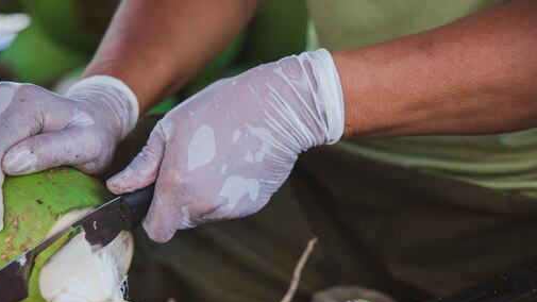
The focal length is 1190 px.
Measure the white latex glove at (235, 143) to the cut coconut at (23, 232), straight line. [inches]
6.6in
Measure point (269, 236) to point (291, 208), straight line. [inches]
1.3in
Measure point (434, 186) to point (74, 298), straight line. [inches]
14.8in
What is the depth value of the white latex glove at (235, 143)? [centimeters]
86.2cm
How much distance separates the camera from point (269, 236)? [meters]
1.079m
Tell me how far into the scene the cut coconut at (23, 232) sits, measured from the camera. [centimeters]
81.2cm
